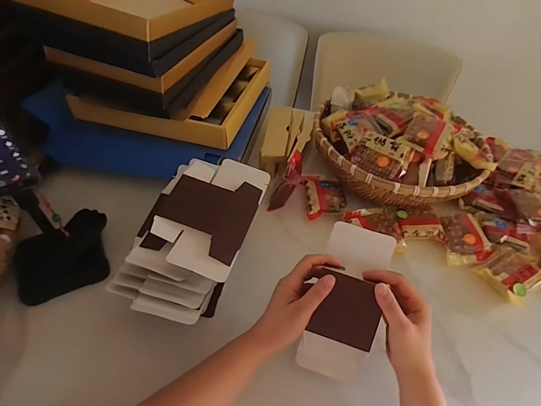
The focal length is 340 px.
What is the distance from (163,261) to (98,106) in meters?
0.418

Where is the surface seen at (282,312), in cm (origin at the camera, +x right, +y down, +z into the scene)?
(1.5, 13.5, 41.2)

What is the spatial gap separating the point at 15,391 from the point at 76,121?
1.555 feet

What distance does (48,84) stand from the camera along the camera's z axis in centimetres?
69.9

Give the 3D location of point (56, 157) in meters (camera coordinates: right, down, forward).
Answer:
(-0.418, -0.089, 0.674)

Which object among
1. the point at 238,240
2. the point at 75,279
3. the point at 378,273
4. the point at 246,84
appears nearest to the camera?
the point at 378,273

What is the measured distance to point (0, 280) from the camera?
533mm

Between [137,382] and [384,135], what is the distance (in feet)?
1.927

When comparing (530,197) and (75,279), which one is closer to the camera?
(75,279)

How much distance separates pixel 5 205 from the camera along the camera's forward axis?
1.702ft

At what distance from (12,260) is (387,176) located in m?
0.630

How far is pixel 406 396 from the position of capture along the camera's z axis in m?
0.392

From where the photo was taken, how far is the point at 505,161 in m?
0.692

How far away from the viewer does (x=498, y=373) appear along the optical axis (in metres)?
0.474

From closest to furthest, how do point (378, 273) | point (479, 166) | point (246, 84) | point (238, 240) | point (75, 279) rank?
1. point (378, 273)
2. point (238, 240)
3. point (75, 279)
4. point (479, 166)
5. point (246, 84)

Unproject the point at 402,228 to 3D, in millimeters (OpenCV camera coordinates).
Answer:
(242, 46, 608)

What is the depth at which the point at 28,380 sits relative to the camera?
18.44 inches

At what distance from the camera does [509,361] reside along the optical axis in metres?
0.486

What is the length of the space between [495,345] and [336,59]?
871mm

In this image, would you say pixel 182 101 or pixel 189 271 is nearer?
pixel 189 271

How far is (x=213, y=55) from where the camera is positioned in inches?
29.00

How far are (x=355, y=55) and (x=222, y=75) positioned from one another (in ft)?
1.562

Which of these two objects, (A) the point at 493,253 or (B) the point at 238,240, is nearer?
(B) the point at 238,240
